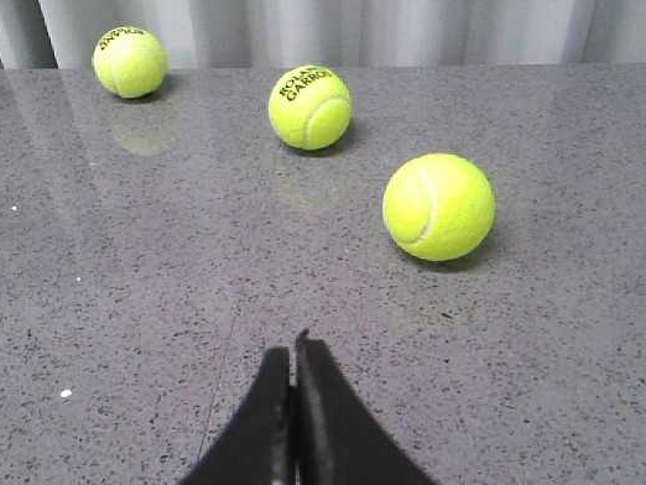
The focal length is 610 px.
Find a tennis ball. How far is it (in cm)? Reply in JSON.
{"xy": [439, 201], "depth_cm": 35.0}
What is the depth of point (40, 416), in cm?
31.1
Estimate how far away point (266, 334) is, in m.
0.346
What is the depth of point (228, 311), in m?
0.362
